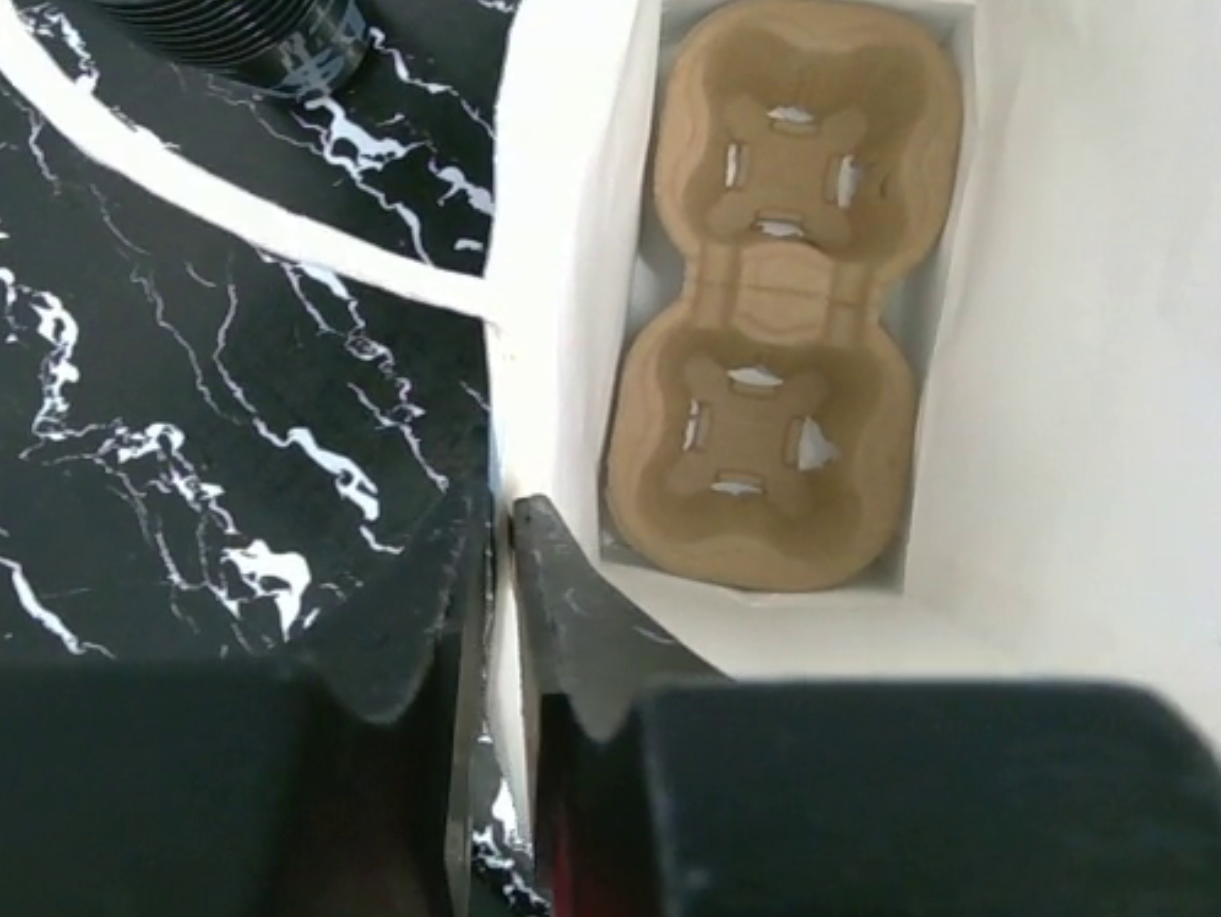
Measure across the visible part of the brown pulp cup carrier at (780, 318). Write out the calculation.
Actual span ≈ 21.6 cm
Opposite edges: (740, 587), (829, 0)
Span in the image = √((829 - 740)² + (587 - 0)²) = 594 px
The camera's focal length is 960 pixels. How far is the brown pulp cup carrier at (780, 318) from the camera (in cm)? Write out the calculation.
Depth = focal length · actual span / span in the image = 960 · 21.6 / 594 = 34.9 cm
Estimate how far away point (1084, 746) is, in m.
0.033
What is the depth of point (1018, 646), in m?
0.274
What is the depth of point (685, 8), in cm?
35.6
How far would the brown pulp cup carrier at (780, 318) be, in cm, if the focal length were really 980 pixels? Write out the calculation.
Depth = focal length · actual span / span in the image = 980 · 21.6 / 594 = 35.6 cm
